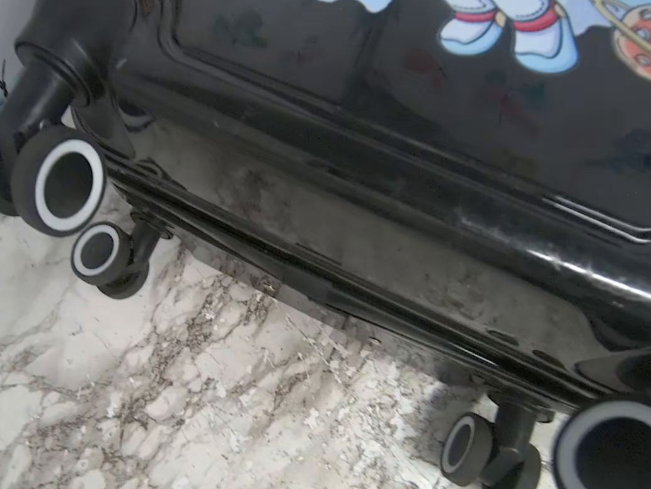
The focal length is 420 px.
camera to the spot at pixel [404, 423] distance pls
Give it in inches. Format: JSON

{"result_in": 15.2}

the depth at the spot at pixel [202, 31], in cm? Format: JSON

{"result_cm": 19.4}

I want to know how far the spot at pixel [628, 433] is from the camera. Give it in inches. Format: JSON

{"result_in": 7.9}

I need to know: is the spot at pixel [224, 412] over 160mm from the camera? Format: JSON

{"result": true}

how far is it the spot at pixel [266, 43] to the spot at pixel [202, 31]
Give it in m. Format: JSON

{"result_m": 0.031}

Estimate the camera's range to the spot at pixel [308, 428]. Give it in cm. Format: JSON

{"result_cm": 36.9}

